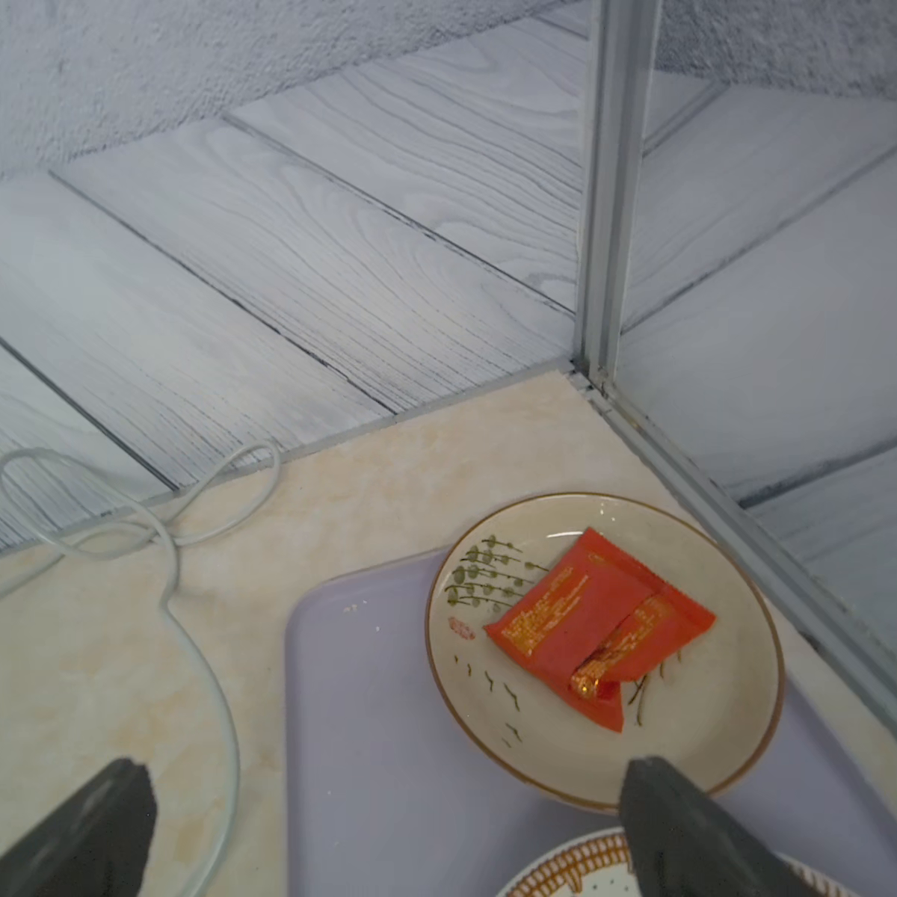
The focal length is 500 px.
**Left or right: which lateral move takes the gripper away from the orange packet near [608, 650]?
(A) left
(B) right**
A

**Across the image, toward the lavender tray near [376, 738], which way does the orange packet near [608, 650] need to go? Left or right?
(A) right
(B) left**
B

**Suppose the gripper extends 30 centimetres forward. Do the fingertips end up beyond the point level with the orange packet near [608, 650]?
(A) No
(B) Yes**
B

